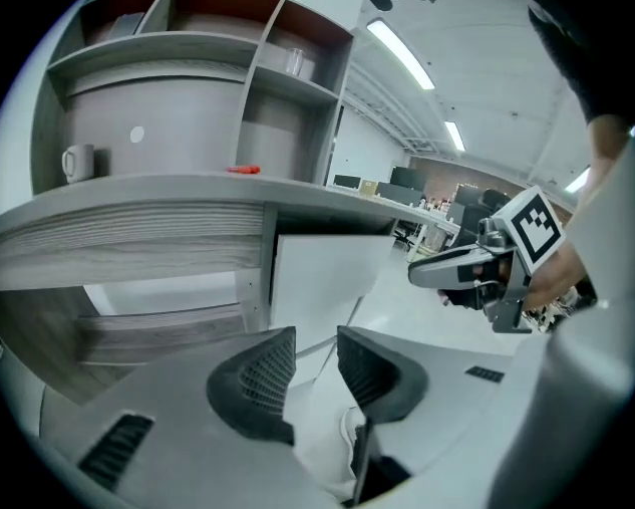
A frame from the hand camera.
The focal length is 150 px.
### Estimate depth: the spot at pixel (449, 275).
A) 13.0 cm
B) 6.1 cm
A

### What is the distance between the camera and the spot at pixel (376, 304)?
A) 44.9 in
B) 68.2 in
A

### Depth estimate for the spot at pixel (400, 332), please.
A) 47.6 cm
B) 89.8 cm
B

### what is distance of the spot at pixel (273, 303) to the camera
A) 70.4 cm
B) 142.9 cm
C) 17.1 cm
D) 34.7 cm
C

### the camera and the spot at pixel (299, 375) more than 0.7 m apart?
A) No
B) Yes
A

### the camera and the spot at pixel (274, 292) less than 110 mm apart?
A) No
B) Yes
A

